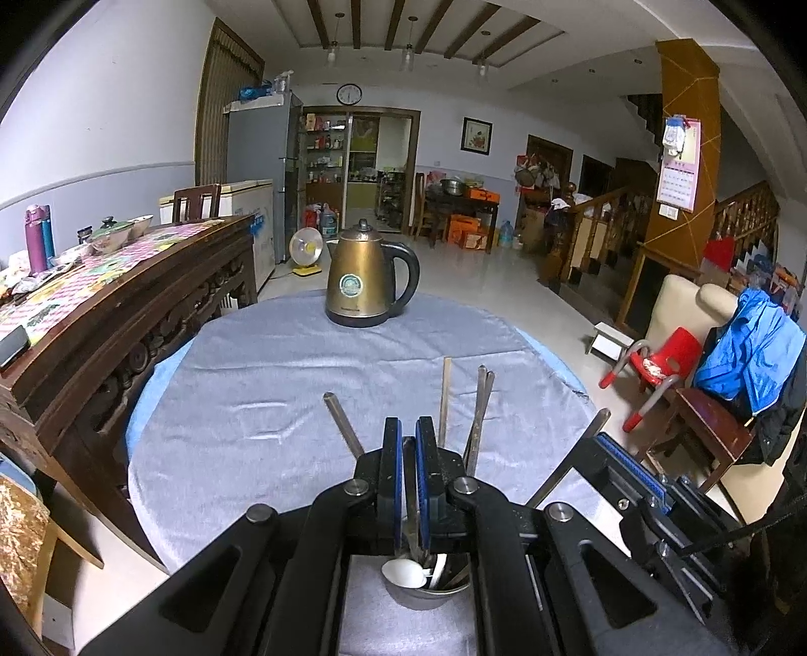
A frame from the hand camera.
**Question:** Find the grey cloth and give the pixel. Answer 'skip' if you can't see it.
**Answer:** (283, 384)

**Question:** i need the depth for the white spoon
Answer 'skip' if you can't see it.
**Answer:** The white spoon sits about 0.18 meters away.

**Question:** Give a pixel on the steel cup, and its distance along the optical axis in m. Answer 'skip' if you can't see it.
**Answer:** (429, 598), 0.19 meters

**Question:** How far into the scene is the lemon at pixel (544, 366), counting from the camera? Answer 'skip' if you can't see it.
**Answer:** skip

**Question:** Point to a kettle, then give the depth in m. Answer 'skip' if you can't see it.
**Answer:** (366, 283), 0.66 meters

